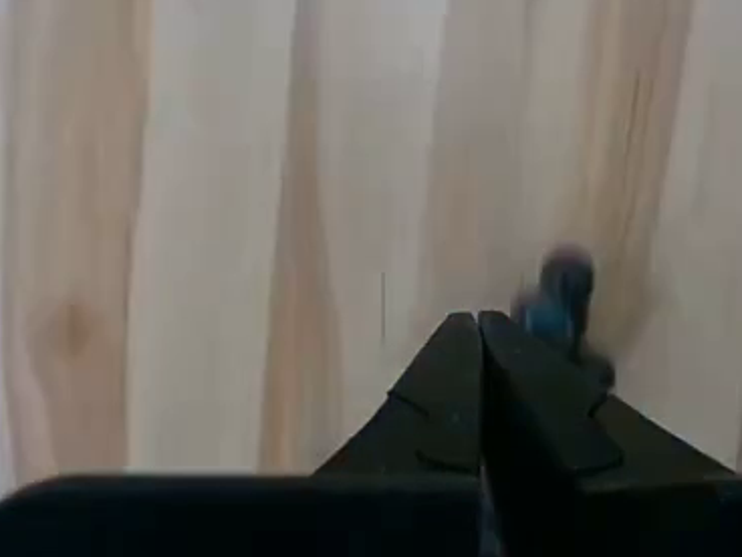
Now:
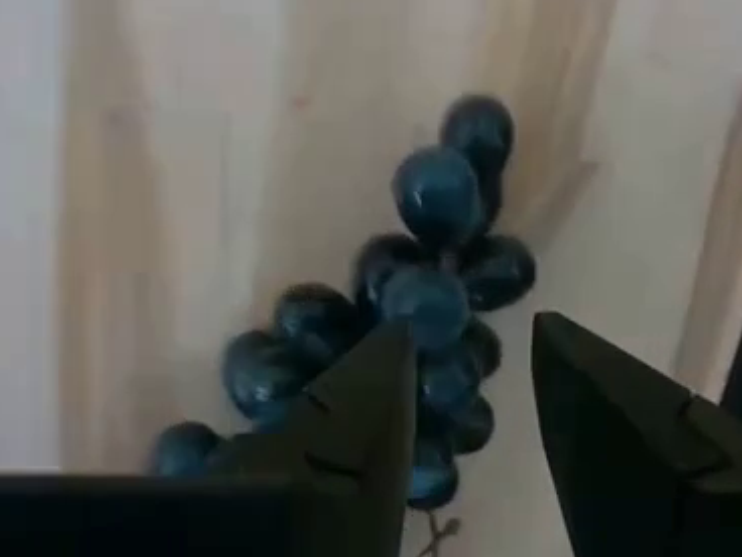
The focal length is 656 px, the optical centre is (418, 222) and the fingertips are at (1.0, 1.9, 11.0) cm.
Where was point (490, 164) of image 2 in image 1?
[577, 295]
